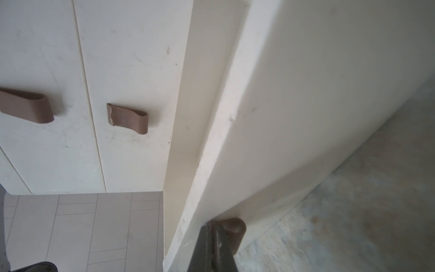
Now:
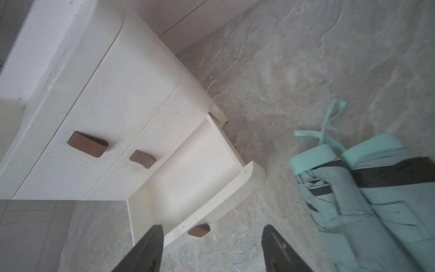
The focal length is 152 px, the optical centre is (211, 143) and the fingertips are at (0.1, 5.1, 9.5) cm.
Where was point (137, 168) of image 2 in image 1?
[138, 140]
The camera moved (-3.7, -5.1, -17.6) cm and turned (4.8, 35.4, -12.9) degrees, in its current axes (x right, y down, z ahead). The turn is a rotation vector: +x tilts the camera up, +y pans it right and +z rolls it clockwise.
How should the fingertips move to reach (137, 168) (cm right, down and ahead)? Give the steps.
In image 1: (138, 140)
Lens distortion: small
Without the rotation = (138, 140) rotated by (-4.8, -35.4, 12.9) degrees = (-57, 109)
Shift in x = -57 − 137 = -194 px
Pixels from centre = -57 − 211 = -268 px
Depth = (focal length × move right − pixels from centre × move ahead) / shift = (152 × (-3.7) − (-268) × (-17.6)) / (-194) = (-562.4 − 4716.8) / (-194) = -5279.2 / (-194) = 27.2 cm
Right of the camera ≈ -13.1 cm
Down from the camera ≈ 4.2 cm
Offset = (right, down, depth) − fingertips = (-13.1, 4.2, 27.2) − (0.1, 5.1, 9.5) = (-13.2, -0.9, 17.7) cm
Would the fingertips close on that exact spot? no
